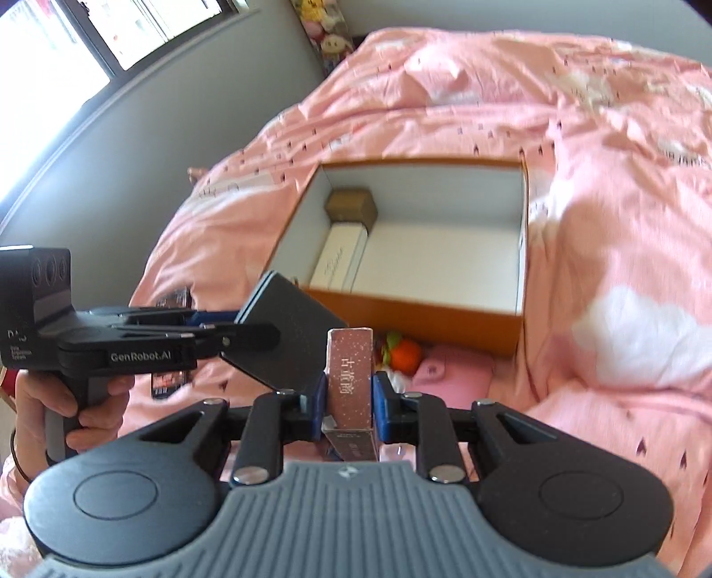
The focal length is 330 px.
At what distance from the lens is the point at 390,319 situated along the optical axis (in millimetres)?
368

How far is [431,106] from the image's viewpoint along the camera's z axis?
0.670 metres

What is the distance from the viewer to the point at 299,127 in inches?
28.45

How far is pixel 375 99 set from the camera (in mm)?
693

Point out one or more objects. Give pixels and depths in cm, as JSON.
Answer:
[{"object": "slim brown pack", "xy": [350, 378], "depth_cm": 12.6}]

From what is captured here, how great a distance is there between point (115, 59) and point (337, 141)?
4.267 feet

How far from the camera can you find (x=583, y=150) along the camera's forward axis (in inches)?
14.71

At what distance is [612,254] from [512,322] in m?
0.156

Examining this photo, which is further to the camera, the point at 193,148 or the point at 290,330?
the point at 193,148

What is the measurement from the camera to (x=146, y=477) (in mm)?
47

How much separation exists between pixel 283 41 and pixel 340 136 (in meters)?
1.560

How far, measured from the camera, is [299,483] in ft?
0.171

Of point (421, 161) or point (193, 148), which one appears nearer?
point (421, 161)

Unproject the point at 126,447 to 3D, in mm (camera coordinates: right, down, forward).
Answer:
(-49, 32, 55)

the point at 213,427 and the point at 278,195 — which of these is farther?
the point at 278,195

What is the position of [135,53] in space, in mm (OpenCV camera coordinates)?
(-1036, -1188, 1019)

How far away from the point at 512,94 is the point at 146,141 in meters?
1.435

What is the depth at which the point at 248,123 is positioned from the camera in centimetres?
159.4
